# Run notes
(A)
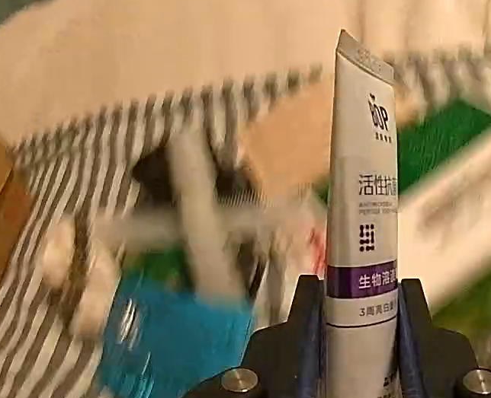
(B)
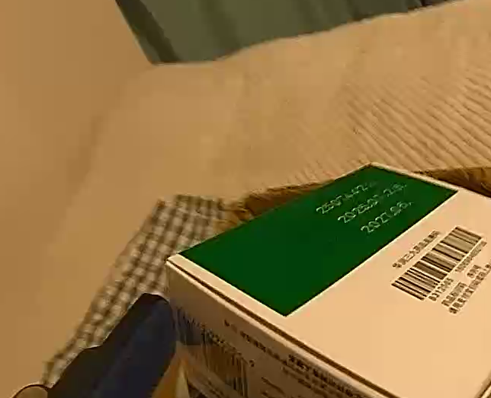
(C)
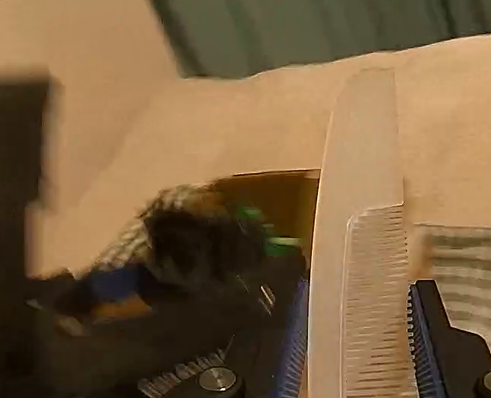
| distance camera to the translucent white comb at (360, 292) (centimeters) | 12.1 |
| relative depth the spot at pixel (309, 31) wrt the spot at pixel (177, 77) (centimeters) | 37.8 |
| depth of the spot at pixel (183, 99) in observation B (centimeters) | 81.3 |
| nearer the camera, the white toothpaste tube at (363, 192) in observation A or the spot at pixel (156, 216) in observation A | white toothpaste tube at (363, 192) in observation A |
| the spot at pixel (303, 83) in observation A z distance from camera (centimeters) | 34.5 |
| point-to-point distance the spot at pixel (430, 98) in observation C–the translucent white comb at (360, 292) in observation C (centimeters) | 51.0 |
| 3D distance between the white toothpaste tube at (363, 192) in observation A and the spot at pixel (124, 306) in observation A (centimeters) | 20.0 |
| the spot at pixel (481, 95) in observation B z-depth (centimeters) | 41.6 |
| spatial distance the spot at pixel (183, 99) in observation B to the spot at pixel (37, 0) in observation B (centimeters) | 42.7 |
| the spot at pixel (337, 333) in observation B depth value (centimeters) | 8.8 |
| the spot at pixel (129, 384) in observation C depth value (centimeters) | 13.3 |
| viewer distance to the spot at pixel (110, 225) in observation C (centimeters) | 75.9 |
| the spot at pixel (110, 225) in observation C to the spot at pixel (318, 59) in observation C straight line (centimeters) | 118.3 |
